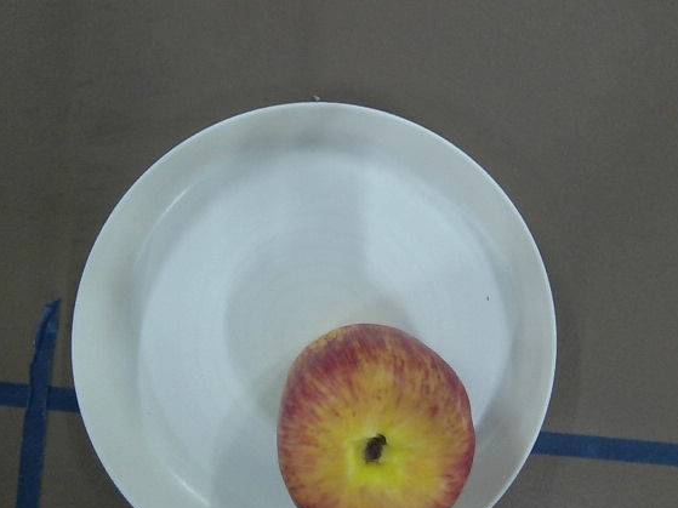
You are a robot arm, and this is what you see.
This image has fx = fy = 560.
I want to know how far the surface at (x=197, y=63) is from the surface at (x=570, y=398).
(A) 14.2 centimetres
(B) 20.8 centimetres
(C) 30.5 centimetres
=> B
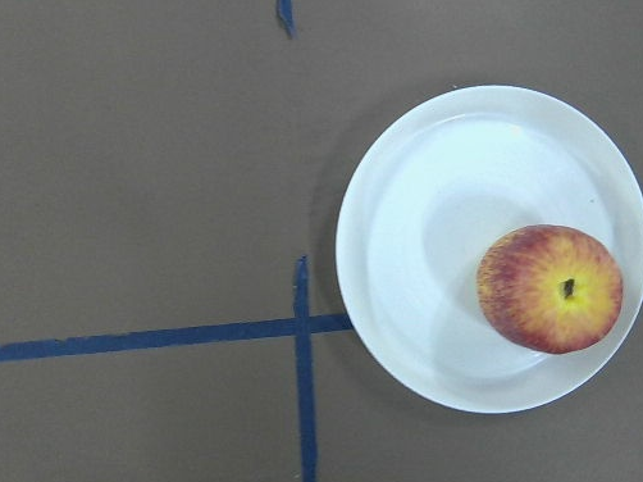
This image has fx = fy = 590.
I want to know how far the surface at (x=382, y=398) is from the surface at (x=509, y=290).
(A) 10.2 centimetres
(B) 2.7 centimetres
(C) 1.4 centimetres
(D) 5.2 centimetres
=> A
